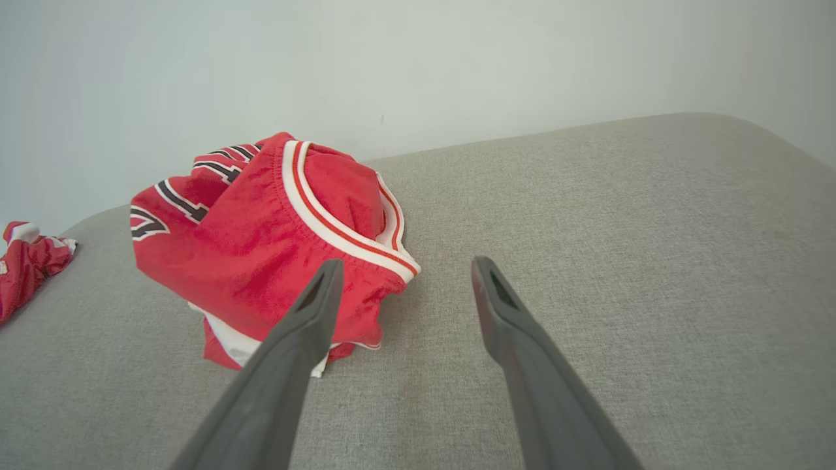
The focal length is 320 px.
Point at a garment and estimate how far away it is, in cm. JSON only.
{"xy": [261, 242], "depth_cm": 19.8}
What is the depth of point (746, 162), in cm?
28.9
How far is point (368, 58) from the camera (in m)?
0.499
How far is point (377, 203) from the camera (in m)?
0.246
